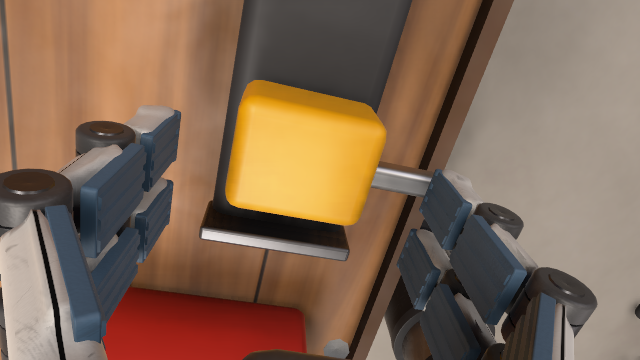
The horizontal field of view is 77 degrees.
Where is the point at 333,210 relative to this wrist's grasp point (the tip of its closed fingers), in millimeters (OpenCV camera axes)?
(13, 1, 6)

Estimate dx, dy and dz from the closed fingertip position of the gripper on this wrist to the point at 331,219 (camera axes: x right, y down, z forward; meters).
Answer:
(0.012, 0.005, 0.009)

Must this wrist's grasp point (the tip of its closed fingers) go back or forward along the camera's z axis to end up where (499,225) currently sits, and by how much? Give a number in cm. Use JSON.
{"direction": "back", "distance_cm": 2.6}

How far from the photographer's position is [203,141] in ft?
0.71

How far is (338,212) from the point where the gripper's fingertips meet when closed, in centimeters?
1.6

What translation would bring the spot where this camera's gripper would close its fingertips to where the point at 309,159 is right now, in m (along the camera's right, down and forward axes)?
(0.004, -0.018, -0.004)

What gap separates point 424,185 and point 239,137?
0.07 m

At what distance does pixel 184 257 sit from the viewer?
247mm

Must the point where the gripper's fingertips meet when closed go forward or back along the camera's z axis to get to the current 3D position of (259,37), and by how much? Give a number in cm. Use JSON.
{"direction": "forward", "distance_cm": 1.9}

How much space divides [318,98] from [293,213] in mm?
45

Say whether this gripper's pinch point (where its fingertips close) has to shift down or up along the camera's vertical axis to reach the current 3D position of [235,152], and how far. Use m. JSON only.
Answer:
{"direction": "up", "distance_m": 0.021}

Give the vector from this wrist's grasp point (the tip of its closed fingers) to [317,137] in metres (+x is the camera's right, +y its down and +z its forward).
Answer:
(0.007, -0.026, -0.007)

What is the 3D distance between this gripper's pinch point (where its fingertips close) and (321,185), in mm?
12

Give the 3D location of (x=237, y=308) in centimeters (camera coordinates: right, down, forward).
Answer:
(-5.2, 8.1, 25.5)

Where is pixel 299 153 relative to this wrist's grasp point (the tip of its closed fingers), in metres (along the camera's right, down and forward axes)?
(0.000, -0.020, -0.005)

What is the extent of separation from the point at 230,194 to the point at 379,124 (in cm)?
6.1

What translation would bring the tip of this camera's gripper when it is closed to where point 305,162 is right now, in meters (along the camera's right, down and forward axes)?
(0.002, -0.017, -0.003)

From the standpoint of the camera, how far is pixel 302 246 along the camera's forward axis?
199 mm

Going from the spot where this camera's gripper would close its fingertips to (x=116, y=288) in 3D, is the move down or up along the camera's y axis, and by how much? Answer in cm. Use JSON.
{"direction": "down", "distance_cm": 1.9}

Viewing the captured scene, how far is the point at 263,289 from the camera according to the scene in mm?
263
